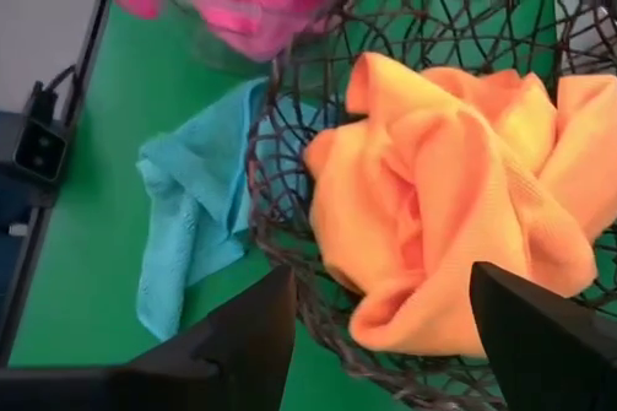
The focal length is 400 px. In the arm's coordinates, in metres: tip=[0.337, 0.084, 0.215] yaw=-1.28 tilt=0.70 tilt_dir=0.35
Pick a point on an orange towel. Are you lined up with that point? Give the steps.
Orange towel: at (467, 209)
Spot straight below the gripper: (373, 325)
Gap right in the picture ≈ 0.047 m
Gap up in the picture ≈ 0.051 m
Picture right, in the arm's axes = (cos(yaw), sin(yaw)) = (cos(-1.28), sin(-1.28)) = (0.287, -0.958)
Picture up, in the arm's axes = (-sin(yaw), cos(yaw)) = (0.958, 0.287)
Move = gap right × picture right + gap up × picture up = 0.047 × (0.287, -0.958) + 0.051 × (0.958, 0.287) = (0.062, -0.030) m
Target = tip + move = (0.337, 0.084) + (0.062, -0.030) = (0.399, 0.054) m
Distance to move = √(0.062² + (-0.030)²) = 0.069 m
Lined up (within 0.02 m)? 0.069 ≥ 0.02, so no
